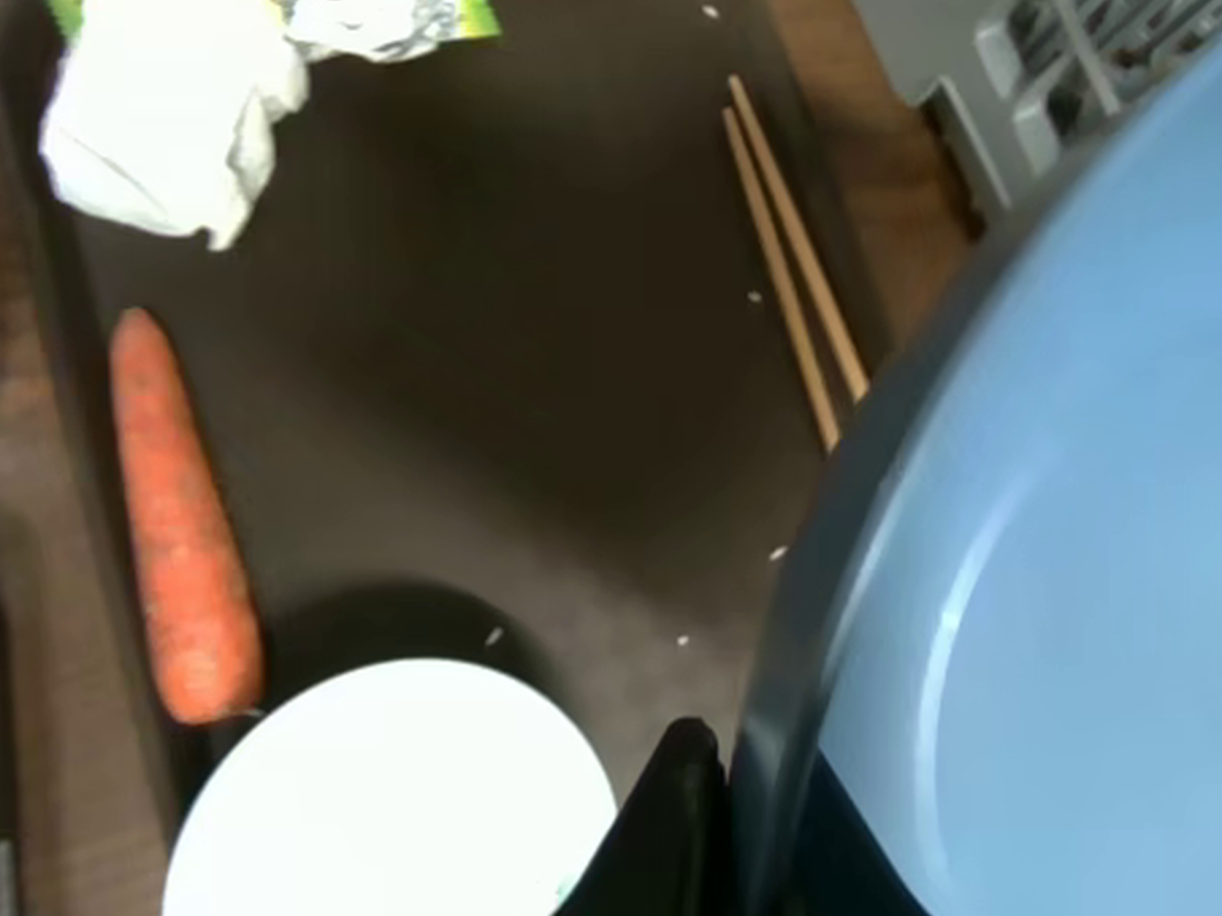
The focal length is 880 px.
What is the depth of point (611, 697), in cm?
32.1
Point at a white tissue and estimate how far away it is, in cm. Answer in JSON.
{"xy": [180, 82], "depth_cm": 29.8}
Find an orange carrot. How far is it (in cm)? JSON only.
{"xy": [204, 643], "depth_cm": 26.0}
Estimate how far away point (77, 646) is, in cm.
27.3
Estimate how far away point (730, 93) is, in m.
0.401
